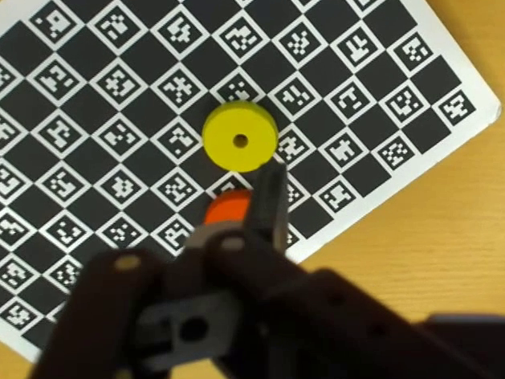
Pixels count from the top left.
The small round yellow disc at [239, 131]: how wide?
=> around 3.6 centimeters
